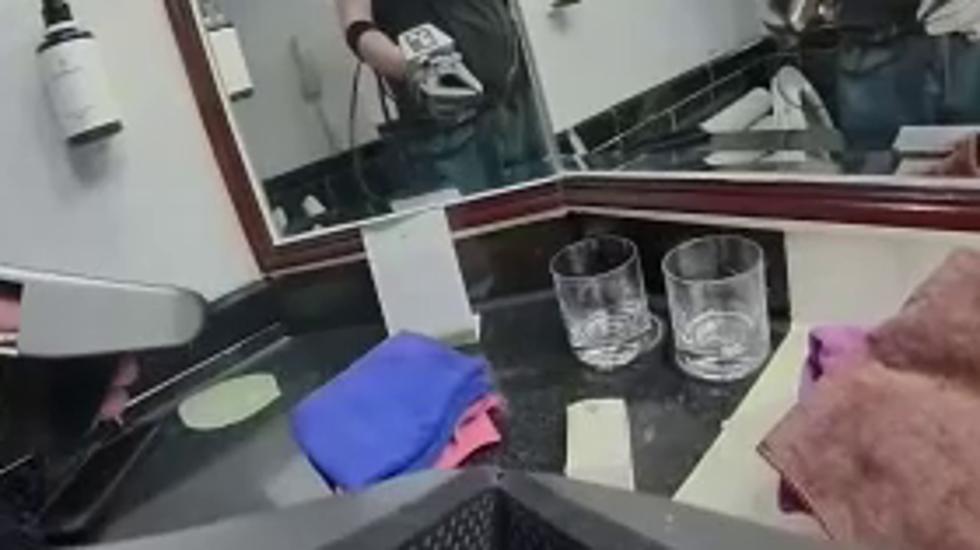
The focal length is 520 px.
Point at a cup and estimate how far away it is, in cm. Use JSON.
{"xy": [719, 285], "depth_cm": 36.6}
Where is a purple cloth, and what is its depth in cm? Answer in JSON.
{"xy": [393, 411], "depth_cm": 41.5}
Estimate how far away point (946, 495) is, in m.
0.155
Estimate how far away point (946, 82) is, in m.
0.698
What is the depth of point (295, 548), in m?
0.070
